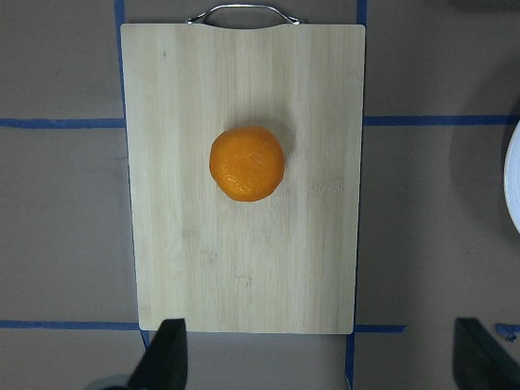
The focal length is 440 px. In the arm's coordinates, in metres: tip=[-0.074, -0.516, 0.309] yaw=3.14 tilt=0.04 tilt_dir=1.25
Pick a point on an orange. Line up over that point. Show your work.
Orange: at (247, 163)
Going straight down, the gripper lands at: (300, 182)
Error right in the picture ≈ -0.047 m
Error up in the picture ≈ 0.031 m
Picture right, in the arm's axes = (cos(yaw), sin(yaw)) = (cos(3.14), sin(3.14)) = (-1.000, 0.002)
Picture up, in the arm's axes = (-sin(yaw), cos(yaw)) = (-0.002, -1.000)
Move = error right × picture right + error up × picture up = -0.047 × (-1.000, 0.002) + 0.031 × (-0.002, -1.000) = (0.047, -0.031) m
Goal = tip + move = (-0.074, -0.516) + (0.047, -0.031) = (-0.027, -0.547) m
Distance to move = √(0.047² + (-0.031)²) = 0.056 m
Lined up before the move (within 0.02 m)? 0.056 ≥ 0.02, so no
